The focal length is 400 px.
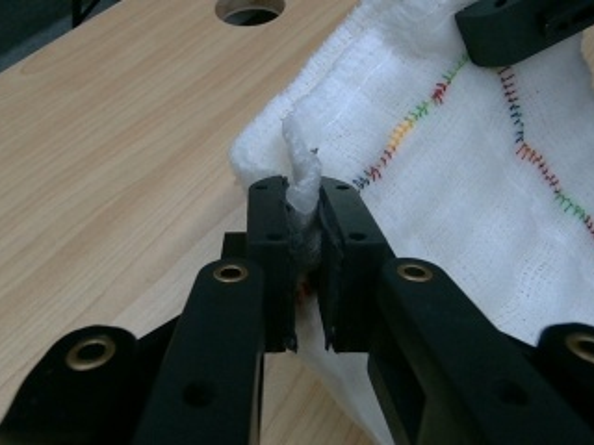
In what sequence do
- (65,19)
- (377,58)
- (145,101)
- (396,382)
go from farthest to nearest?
(65,19) > (145,101) > (377,58) > (396,382)

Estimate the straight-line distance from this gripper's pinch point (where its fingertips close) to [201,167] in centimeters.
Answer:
11.1

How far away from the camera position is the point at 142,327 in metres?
0.160

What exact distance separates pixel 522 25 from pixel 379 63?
0.046 m

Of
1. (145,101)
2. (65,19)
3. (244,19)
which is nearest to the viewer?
(145,101)

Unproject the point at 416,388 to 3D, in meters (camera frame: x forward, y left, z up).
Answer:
(0.071, -0.021, -0.029)

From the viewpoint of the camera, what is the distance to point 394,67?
0.120 metres

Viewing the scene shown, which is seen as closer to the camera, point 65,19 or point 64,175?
point 64,175

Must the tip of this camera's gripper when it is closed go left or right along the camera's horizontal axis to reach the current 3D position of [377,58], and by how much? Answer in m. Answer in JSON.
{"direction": "right", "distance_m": 0.021}

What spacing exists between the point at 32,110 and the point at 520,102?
0.822ft

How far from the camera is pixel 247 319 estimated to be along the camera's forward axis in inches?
2.47

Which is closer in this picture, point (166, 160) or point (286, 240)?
point (286, 240)

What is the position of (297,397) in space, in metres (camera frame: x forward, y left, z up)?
(0.148, 0.000, -0.064)

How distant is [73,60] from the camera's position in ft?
0.829

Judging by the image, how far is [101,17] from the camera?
0.277 metres

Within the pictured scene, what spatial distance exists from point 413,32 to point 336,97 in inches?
1.22

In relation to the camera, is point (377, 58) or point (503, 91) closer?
point (377, 58)

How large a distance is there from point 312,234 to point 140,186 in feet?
0.429

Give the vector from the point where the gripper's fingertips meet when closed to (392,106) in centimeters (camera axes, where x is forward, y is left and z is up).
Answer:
(0.7, -2.5, 3.6)

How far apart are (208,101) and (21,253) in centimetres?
12.6

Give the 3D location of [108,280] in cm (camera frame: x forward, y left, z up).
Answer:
(17.1, 8.3, -2.6)

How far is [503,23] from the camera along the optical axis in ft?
0.408

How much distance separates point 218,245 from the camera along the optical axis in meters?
0.180

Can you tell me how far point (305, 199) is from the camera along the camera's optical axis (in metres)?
0.098

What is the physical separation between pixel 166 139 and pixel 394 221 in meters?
0.148

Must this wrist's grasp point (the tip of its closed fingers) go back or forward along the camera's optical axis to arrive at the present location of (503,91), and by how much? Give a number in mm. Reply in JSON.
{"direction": "forward", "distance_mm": 32}

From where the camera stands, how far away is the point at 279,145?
0.354ft
